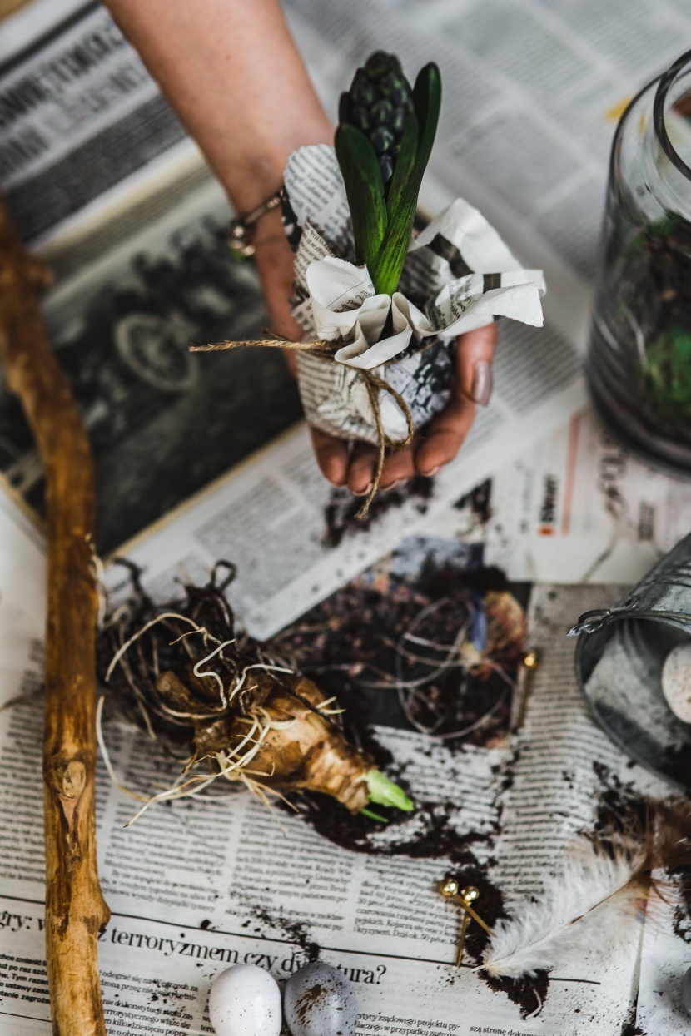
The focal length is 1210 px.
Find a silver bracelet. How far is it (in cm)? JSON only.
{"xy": [248, 227], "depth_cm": 52.0}
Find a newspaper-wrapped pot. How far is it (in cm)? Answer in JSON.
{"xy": [398, 320], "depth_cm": 43.0}
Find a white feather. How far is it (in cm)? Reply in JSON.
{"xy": [569, 916], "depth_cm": 48.1}
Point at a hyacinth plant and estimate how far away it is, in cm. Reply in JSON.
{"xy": [231, 706], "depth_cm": 48.0}
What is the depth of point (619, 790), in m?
0.508
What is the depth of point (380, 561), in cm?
55.4
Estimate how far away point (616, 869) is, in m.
0.488
